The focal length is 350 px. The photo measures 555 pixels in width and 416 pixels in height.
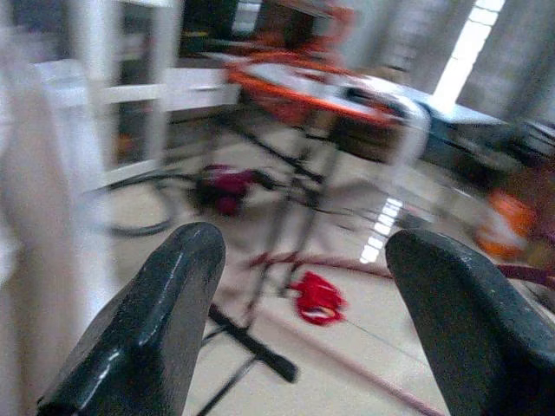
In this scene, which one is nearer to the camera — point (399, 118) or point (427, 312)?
point (427, 312)

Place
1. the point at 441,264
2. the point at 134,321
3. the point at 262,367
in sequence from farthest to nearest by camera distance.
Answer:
the point at 262,367 > the point at 441,264 > the point at 134,321

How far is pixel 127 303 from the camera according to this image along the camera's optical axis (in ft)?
0.20

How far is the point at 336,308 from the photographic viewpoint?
3.833ft

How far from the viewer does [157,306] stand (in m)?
0.06

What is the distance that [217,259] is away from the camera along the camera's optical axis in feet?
0.32

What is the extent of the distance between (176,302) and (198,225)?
3.1 cm

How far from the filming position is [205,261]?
86 millimetres

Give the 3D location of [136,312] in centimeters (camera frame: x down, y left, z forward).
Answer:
(1.8, 2.5, 6.0)

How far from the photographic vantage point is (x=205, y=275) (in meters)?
0.09

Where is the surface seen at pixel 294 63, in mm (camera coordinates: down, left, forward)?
(-364, -36, 885)

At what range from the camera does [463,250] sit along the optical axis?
0.259 feet

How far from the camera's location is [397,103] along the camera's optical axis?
1.08 meters

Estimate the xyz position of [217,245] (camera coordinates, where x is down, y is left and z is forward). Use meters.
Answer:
(0.011, 0.017, 0.097)

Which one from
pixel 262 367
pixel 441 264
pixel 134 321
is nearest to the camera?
pixel 134 321

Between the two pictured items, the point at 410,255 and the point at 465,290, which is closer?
the point at 465,290

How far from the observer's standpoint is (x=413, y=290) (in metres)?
0.09

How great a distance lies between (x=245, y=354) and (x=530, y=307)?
986 mm

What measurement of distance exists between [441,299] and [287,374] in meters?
0.96

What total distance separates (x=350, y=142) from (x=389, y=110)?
232mm

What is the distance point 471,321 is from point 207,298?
0.06 metres

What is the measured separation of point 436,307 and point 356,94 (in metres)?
1.11

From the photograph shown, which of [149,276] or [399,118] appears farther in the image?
[399,118]
